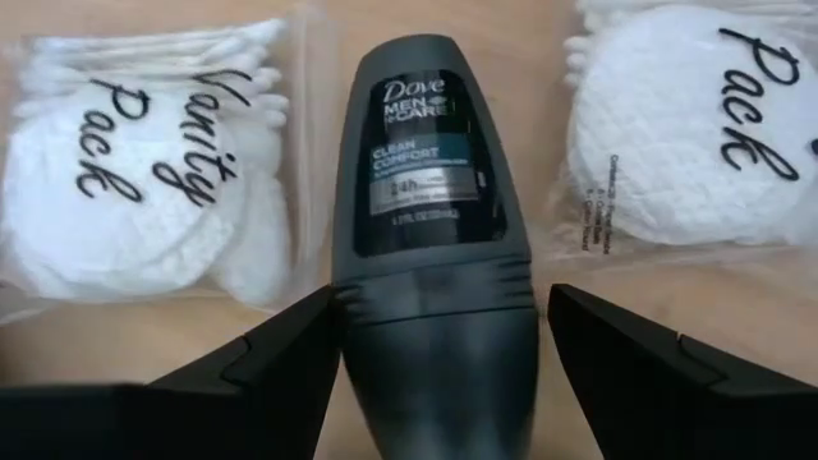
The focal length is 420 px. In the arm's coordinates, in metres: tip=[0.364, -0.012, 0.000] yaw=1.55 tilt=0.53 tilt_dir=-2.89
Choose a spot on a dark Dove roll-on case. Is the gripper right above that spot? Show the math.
Dark Dove roll-on case: at (435, 219)
Where the gripper would land: (450, 305)
Error right in the image ≈ 0.000 m
Error up in the image ≈ 0.018 m
Image right, in the arm's axes = (cos(yaw), sin(yaw)) = (cos(1.55), sin(1.55)) = (0.021, 1.000)
Image up, in the arm's axes = (-sin(yaw), cos(yaw)) = (-1.000, 0.021)
Move = error right × image right + error up × image up = 0.000 × (0.021, 1.000) + 0.018 × (-1.000, 0.021) = (-0.018, 0.000) m
Target = tip + move = (0.364, -0.012) + (-0.018, 0.000) = (0.346, -0.012) m
Distance to move = √((-0.018)² + 0.000²) = 0.018 m
Lined up (within 0.02 m)? 0.018 < 0.02, so yes
